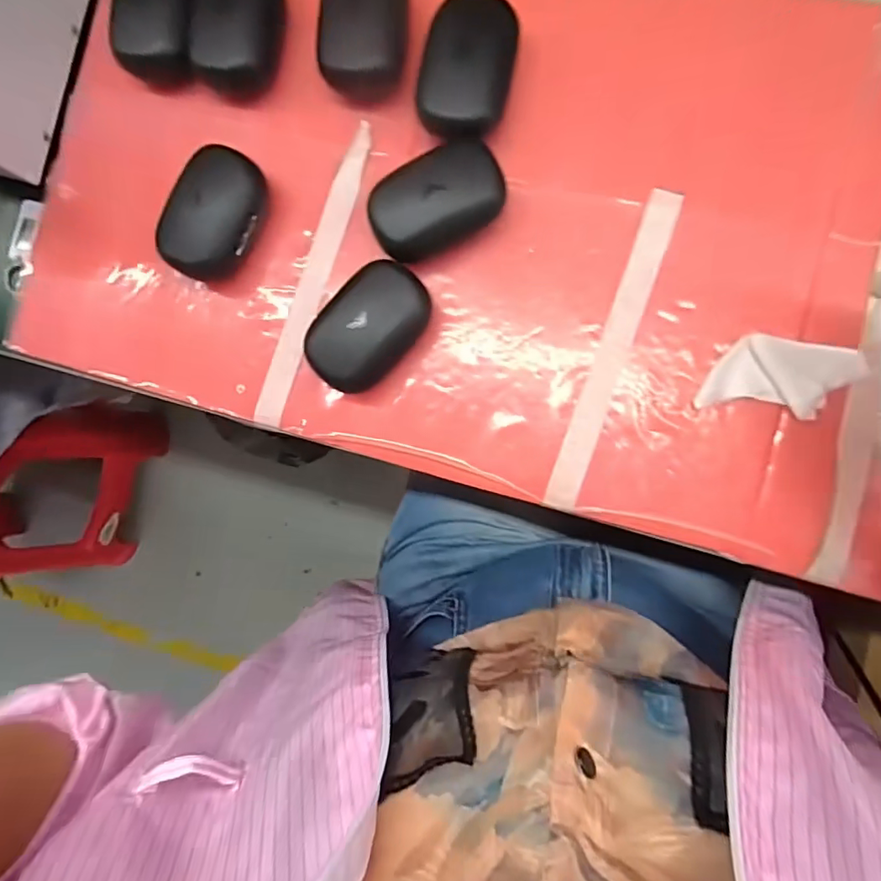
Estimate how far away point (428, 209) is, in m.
0.313
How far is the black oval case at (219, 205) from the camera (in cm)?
35.3
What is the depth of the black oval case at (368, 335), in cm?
33.4
